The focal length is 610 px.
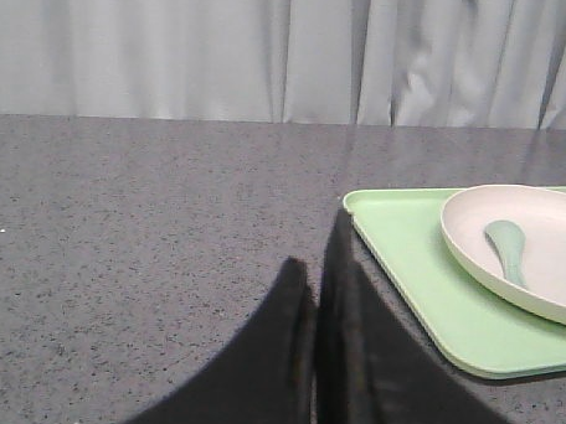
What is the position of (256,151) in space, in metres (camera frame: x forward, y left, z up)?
(0.726, 0.032, 0.072)

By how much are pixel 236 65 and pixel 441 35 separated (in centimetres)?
28.8

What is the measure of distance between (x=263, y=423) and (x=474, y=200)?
0.573m

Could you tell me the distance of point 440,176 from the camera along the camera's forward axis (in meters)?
0.718

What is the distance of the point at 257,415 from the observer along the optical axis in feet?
0.223

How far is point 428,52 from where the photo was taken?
0.833 m

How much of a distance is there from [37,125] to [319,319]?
0.688 m

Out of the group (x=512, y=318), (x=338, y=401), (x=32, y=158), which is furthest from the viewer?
(x=32, y=158)

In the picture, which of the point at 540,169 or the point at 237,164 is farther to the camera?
the point at 540,169

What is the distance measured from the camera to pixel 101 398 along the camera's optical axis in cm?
36.9

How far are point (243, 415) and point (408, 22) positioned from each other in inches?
32.27

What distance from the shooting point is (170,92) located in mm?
782

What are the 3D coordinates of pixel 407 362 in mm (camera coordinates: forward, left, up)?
(82, -17, -20)

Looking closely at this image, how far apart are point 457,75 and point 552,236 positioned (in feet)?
1.178

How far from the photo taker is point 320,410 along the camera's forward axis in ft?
0.346

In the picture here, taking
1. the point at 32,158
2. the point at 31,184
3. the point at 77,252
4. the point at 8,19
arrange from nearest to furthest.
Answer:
the point at 77,252 < the point at 31,184 < the point at 32,158 < the point at 8,19

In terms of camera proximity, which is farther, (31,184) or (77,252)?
(31,184)

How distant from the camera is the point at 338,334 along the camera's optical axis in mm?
98

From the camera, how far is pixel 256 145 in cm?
74.7

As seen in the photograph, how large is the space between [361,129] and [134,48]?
0.316 m

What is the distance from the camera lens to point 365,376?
78mm

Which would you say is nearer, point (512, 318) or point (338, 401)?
point (338, 401)

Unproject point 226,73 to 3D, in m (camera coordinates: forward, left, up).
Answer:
(0.785, 0.073, 0.179)
